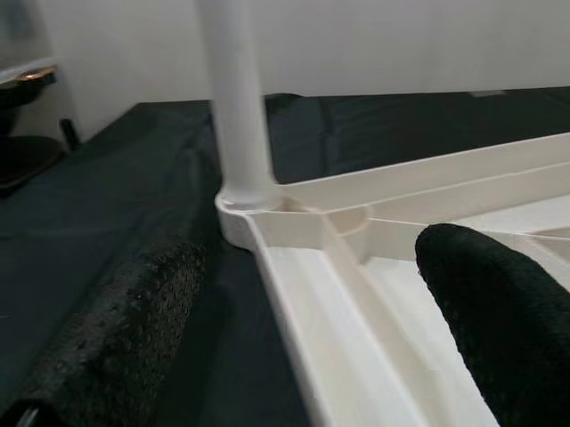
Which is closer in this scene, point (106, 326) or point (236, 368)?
point (106, 326)

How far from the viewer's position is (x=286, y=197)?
0.319 meters

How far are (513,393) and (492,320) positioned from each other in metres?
0.013

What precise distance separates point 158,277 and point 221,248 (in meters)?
0.232

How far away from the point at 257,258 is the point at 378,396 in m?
0.131

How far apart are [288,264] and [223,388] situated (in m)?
0.110

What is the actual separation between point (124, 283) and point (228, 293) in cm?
19.3

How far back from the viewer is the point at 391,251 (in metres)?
0.286

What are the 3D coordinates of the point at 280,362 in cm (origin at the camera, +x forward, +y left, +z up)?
(20.8, 0.5, -8.6)

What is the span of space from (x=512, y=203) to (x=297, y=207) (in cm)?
20.6

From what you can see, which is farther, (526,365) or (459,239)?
(459,239)

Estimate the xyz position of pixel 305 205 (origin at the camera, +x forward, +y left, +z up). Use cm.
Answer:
(32.2, -1.6, 0.7)

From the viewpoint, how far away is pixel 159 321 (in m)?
0.072

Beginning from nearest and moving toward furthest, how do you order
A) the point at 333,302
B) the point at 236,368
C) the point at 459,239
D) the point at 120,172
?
the point at 459,239 < the point at 236,368 < the point at 333,302 < the point at 120,172

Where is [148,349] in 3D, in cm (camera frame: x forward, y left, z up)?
(6.8, 2.6, -2.6)

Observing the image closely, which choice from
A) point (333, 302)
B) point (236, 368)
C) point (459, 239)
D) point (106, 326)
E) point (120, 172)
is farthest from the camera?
point (120, 172)

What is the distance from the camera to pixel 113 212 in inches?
14.49

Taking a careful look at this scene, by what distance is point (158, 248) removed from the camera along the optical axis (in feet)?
0.279

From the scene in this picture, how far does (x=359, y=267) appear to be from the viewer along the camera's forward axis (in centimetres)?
26.0

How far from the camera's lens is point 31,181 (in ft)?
1.449

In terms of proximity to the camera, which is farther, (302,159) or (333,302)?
(302,159)

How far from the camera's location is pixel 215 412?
7.19 inches

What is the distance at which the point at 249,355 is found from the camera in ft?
0.695
